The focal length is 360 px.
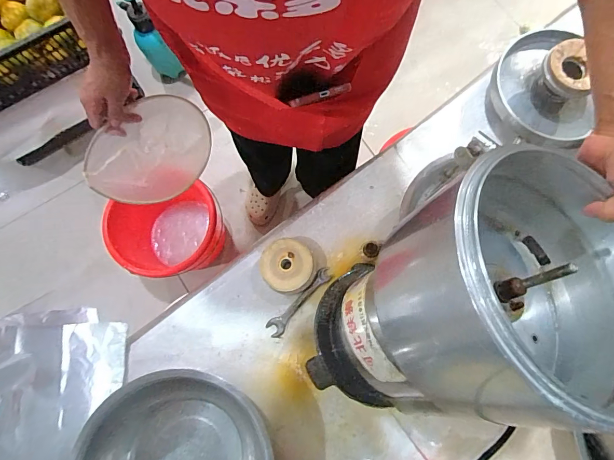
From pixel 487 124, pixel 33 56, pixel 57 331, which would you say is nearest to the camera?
pixel 57 331

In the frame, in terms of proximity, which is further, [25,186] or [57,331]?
[25,186]

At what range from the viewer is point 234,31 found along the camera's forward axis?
30.4 centimetres

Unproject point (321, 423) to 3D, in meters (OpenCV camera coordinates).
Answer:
(0.029, 0.356, 0.672)

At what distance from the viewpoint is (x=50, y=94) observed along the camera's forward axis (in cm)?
107.1

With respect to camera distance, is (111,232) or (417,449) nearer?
(417,449)

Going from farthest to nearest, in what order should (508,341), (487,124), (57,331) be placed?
(487,124)
(57,331)
(508,341)

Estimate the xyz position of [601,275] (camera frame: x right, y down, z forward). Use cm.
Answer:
(33.1, 5.1, 38.6)

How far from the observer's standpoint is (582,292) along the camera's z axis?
15.92 inches

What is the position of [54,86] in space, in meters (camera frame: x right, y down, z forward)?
(-0.721, -0.414, 1.080)

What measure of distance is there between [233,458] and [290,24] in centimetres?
68.6

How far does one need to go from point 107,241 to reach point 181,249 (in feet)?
0.792

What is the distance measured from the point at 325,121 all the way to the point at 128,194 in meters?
0.374

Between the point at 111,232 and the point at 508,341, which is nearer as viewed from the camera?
the point at 508,341

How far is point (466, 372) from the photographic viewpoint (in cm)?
42.4

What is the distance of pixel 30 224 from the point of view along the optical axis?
51.57 inches

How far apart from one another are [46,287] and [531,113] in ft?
4.769

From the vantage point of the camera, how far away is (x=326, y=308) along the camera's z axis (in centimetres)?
60.1

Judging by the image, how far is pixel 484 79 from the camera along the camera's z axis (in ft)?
2.535

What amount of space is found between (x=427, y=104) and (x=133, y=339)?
1.242 meters

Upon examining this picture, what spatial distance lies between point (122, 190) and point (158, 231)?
599 mm

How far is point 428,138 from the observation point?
0.752 meters

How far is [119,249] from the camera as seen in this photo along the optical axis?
105.3 centimetres
